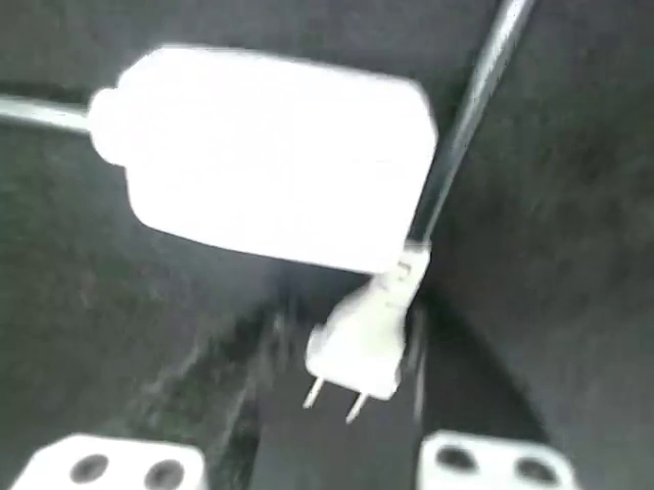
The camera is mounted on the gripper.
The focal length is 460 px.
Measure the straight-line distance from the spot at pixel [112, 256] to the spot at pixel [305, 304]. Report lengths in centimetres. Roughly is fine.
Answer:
5 cm
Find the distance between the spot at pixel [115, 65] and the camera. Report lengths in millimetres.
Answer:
82 mm
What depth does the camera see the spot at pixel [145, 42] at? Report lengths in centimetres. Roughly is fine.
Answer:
8 cm
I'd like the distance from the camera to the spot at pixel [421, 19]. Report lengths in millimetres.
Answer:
76 mm
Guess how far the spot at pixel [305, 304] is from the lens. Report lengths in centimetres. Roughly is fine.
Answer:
12 cm
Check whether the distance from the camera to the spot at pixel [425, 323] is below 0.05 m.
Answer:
Nope
